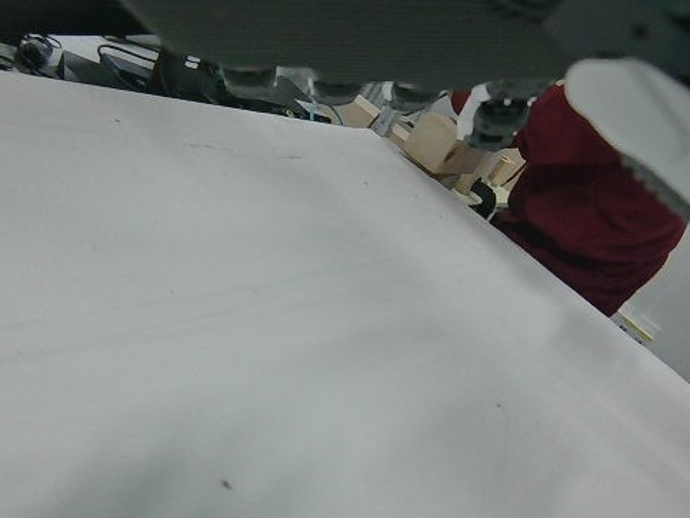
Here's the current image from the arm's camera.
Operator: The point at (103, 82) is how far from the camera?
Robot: 38.3 inches
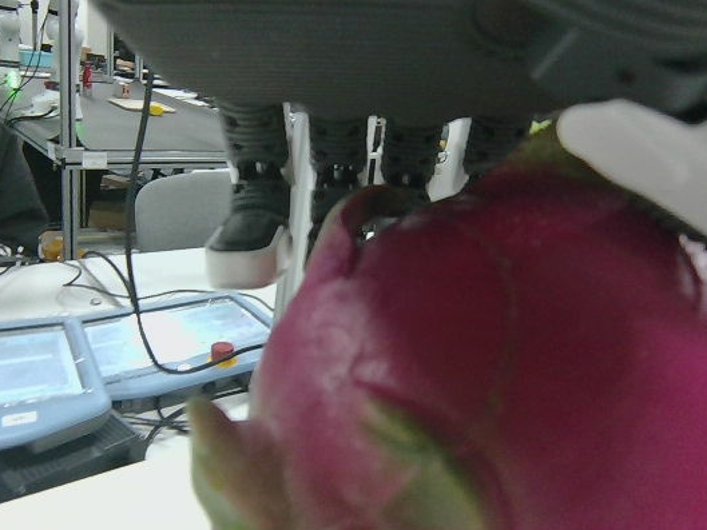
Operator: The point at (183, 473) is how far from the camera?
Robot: 19.5 inches
